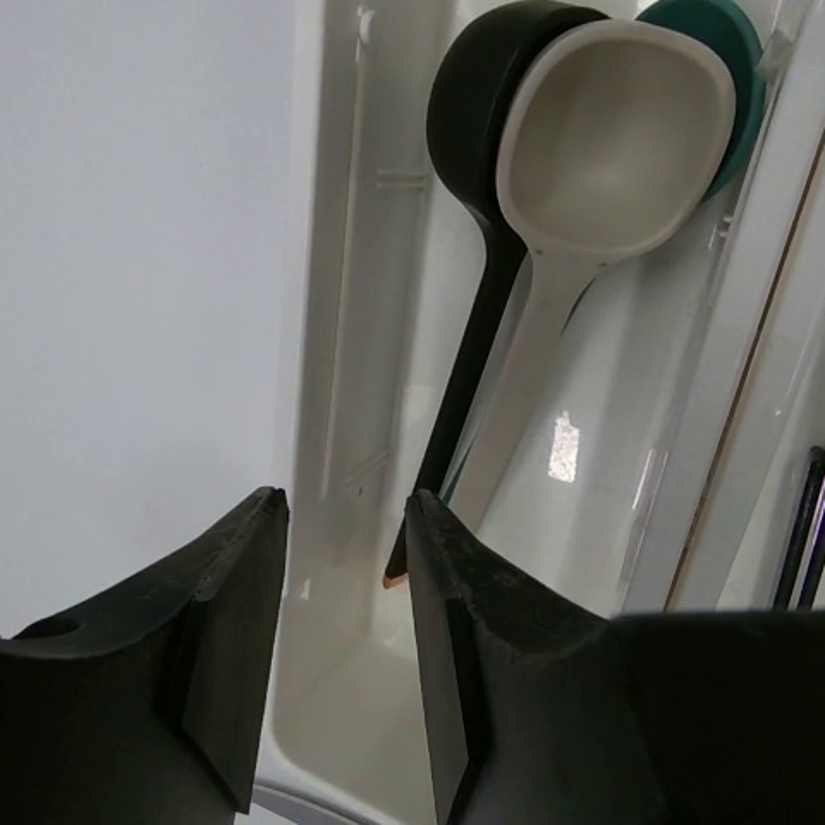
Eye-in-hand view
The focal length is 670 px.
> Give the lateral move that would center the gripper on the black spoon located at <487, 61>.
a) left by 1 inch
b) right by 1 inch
b
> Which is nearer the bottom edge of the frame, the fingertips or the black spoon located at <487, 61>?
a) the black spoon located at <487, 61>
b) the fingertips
b
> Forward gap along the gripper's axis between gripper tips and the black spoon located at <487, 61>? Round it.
2 inches
